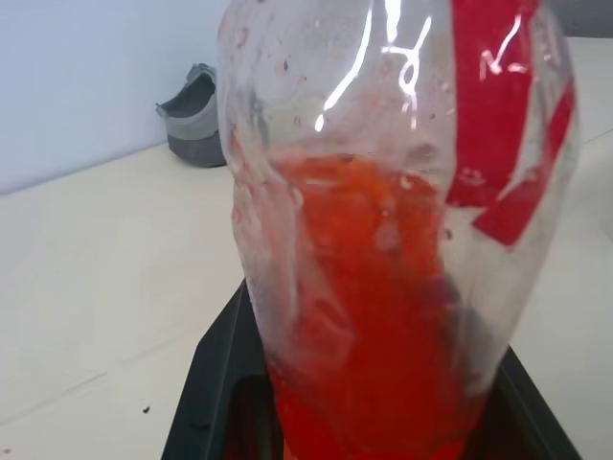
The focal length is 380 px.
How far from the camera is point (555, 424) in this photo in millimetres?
62

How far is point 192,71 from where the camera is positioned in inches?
18.26

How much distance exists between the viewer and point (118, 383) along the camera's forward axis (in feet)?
0.72

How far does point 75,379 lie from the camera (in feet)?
0.74

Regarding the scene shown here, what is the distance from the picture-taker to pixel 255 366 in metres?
0.06

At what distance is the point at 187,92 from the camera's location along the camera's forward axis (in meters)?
0.46
